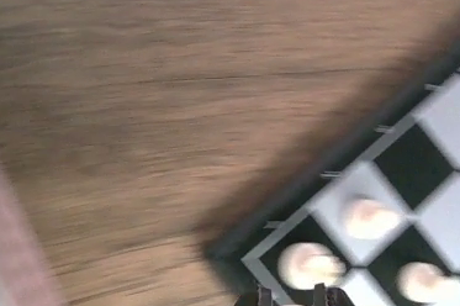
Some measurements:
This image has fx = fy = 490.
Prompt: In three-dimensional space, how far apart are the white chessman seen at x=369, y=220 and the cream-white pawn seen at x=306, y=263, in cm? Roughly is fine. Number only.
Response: 4

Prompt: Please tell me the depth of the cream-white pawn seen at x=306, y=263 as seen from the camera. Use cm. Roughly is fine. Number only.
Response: 17

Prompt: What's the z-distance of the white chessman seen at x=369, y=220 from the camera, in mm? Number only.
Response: 200

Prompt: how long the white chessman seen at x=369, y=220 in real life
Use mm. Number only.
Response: 25

